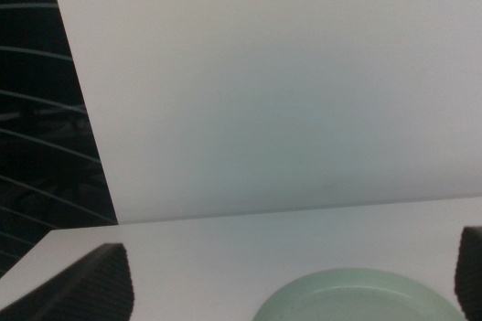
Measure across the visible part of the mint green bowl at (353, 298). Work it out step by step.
Actual size ≈ 16.6 cm
Opposite edges: (269, 298), (444, 298)
Size in pixels = 444 - 269 = 175 px
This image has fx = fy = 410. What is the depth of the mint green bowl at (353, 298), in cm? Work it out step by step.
Distance = focal length * actual size / size in pixels = 410 * 16.6 / 175 = 38.9 cm
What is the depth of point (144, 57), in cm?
55.5
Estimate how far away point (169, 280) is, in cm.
47.0
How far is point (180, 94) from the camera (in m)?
0.575
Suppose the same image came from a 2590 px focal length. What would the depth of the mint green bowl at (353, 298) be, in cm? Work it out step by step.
Distance = focal length * actual size / size in pixels = 2590 * 16.6 / 175 = 245.7 cm
